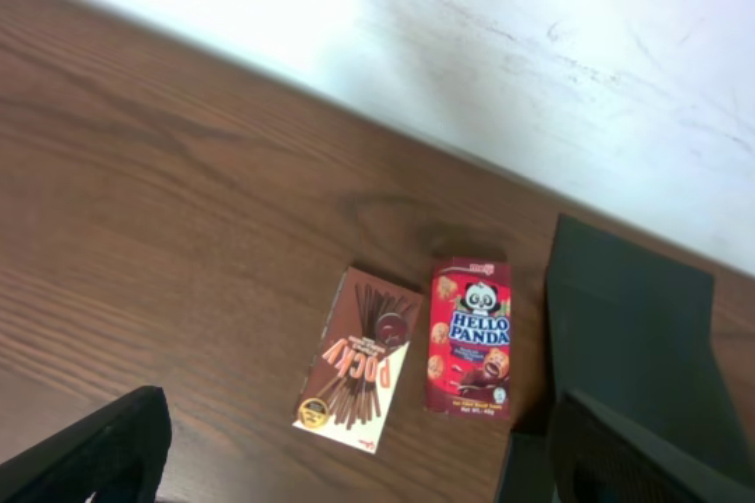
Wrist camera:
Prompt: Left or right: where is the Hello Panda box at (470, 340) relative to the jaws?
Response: Right.

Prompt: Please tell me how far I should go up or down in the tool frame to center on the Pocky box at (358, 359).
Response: Down by 0.19 m.

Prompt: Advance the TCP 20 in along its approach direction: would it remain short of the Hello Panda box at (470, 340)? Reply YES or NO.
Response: NO.

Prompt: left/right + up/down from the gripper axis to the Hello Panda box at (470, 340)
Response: Right by 0.10 m; down by 0.18 m.

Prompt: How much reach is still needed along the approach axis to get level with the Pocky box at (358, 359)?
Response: 0.25 m.

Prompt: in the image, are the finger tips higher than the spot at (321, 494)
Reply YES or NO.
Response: YES.

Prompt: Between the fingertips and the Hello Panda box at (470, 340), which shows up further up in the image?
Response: The Hello Panda box at (470, 340).

